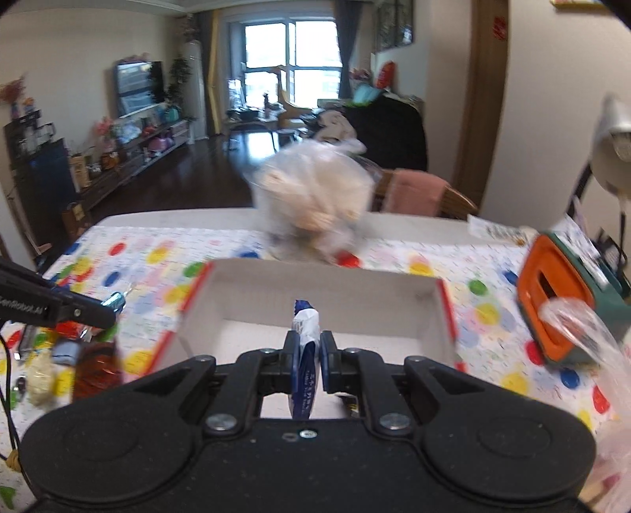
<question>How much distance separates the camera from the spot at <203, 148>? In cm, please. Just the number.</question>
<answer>383.0</answer>
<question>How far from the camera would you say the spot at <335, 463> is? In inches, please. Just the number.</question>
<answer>1.8</answer>
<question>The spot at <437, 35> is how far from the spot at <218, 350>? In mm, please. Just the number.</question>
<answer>2180</answer>
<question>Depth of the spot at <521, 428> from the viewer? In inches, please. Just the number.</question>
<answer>1.8</answer>
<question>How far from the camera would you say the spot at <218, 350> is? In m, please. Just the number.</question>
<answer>0.366</answer>
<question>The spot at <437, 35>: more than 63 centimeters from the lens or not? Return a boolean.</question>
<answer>true</answer>
